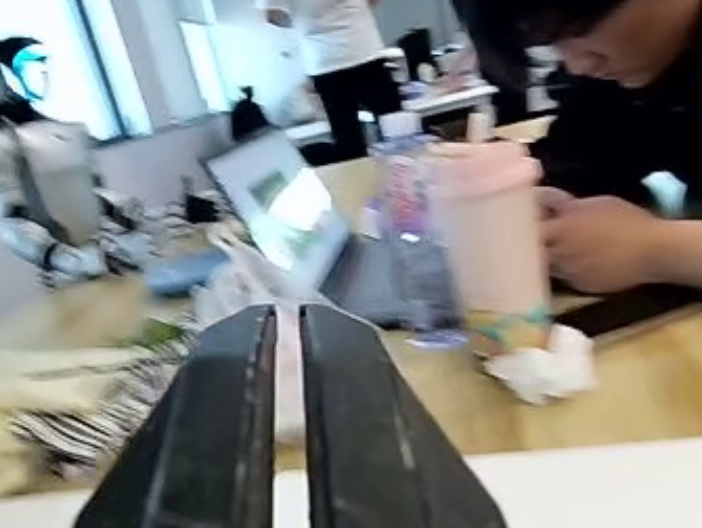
Depth reading at point 411,474 in cm? Approx. 6.3 centimetres.
What's the camera-distance offset of point 478,283 beyond point 202,361 in cm? Approx. 42.1 centimetres.
Which is the closer of the two, point 527,256 or point 470,7? Point 527,256.
Please estimate how far point 470,7 lies from point 478,283. I need it in cm. Approx. 31.3 centimetres.
